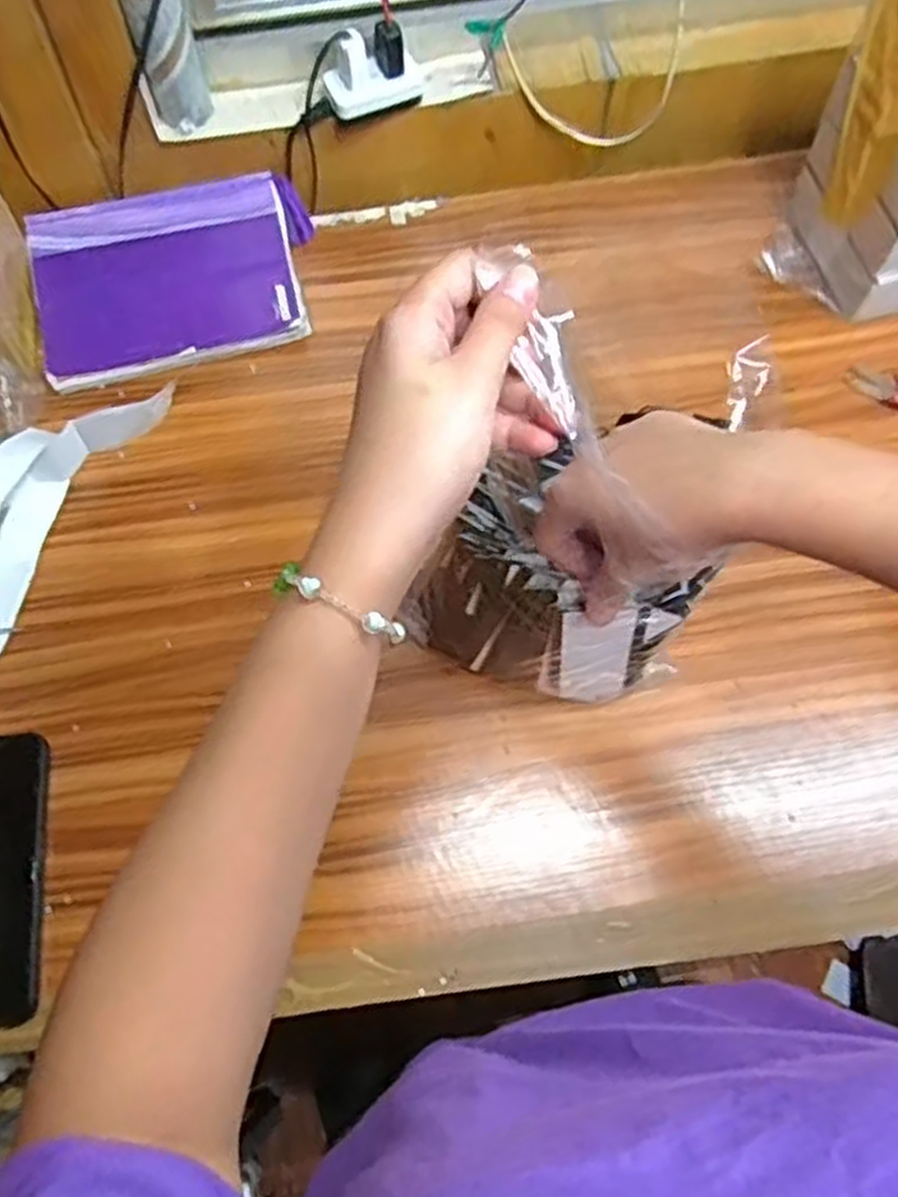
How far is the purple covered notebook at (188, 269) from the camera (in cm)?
70.4
